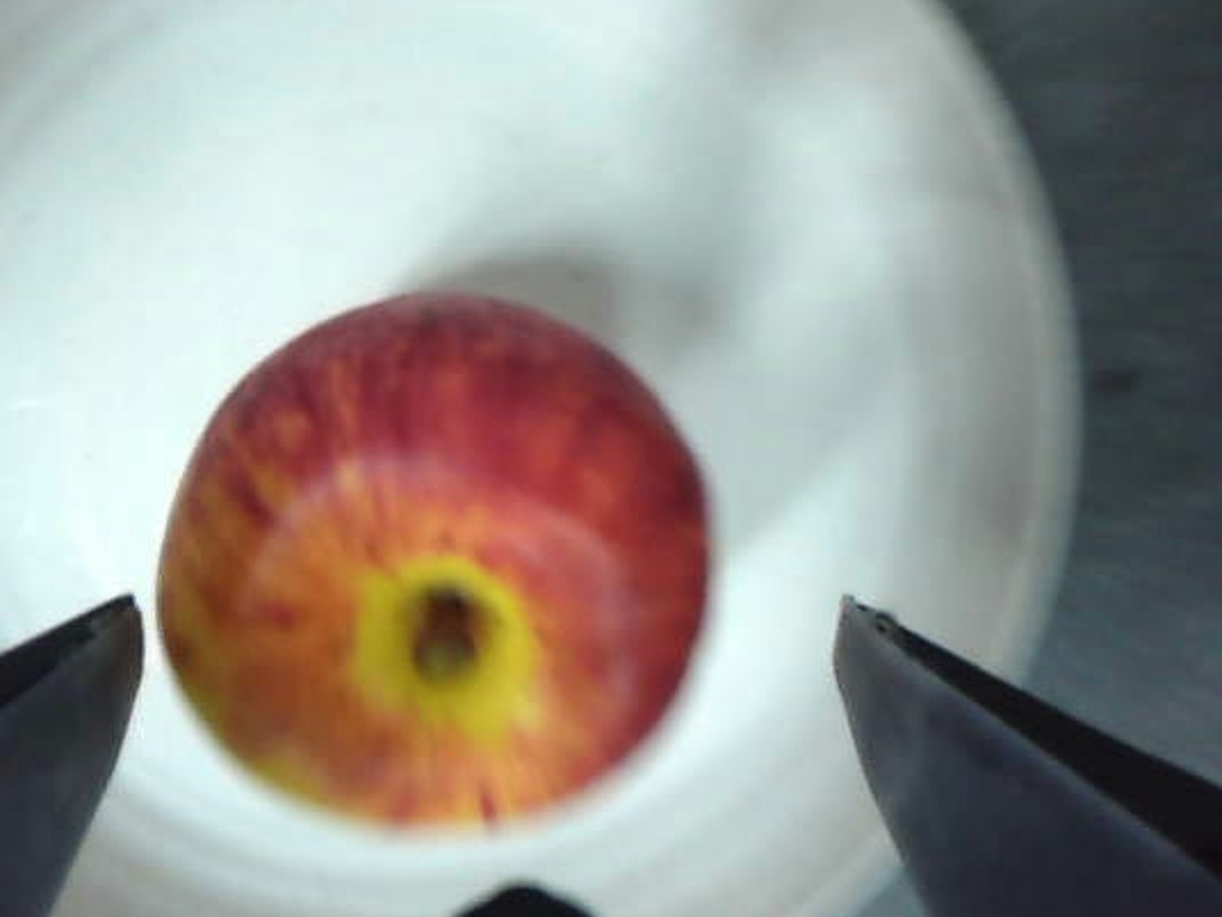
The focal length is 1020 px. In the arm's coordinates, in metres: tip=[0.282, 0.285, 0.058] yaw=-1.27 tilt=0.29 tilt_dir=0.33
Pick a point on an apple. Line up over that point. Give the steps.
Apple: pixel (438, 557)
Spot straight below the gripper: (509, 624)
Error right in the picture ~ -0.008 m
Error up in the picture ~ 0.013 m
Picture right, in the arm's axes = (cos(yaw), sin(yaw)) = (cos(-1.27), sin(-1.27)) = (0.296, -0.955)
Picture up, in the arm's axes = (-sin(yaw), cos(yaw)) = (0.955, 0.296)
Move = error right * picture right + error up * picture up = -0.008 * (0.296, -0.955) + 0.013 * (0.955, 0.296) = (0.010, 0.011) m
Target = tip + move = (0.282, 0.285) + (0.010, 0.011) = (0.292, 0.296) m
Length of the move = sqrt(0.010**2 + 0.011**2) = 0.015 m
Lined up before moving (within 0.02 m)? 0.015 < 0.02, so yes
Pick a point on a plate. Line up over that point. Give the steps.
Plate: pixel (447, 87)
Spot straight below the gripper: (509, 624)
Error right in the picture ~ -0.011 m
Error up in the picture ~ 0.078 m
Picture right, in the arm's axes = (cos(yaw), sin(yaw)) = (cos(-1.27), sin(-1.27)) = (0.296, -0.955)
Picture up, in the arm's axes = (-sin(yaw), cos(yaw)) = (0.955, 0.296)
Move = error right * picture right + error up * picture up = -0.011 * (0.296, -0.955) + 0.078 * (0.955, 0.296) = (0.071, 0.034) m
Target = tip + move = (0.282, 0.285) + (0.071, 0.034) = (0.353, 0.319) m
Length of the move = sqrt(0.071**2 + 0.034**2) = 0.079 m
Lined up before moving (within 0.02 m)? 0.079 >= 0.02, so no
